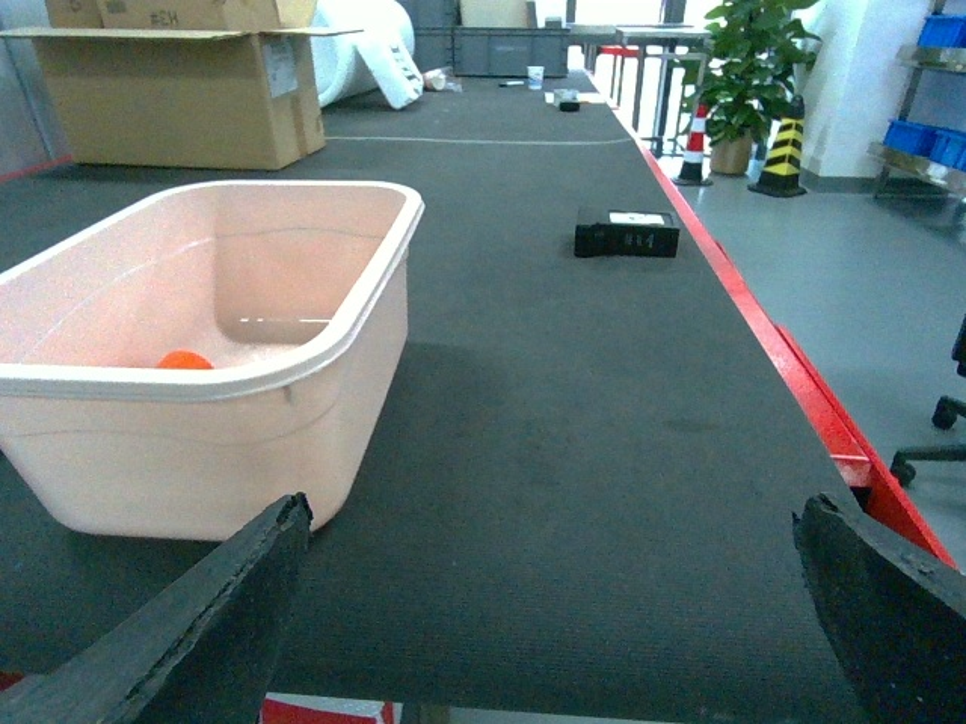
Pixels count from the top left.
the box @ (625, 236) distance from viewpoint: 81.4cm
the box @ (625, 236) maximum length: 14.2cm
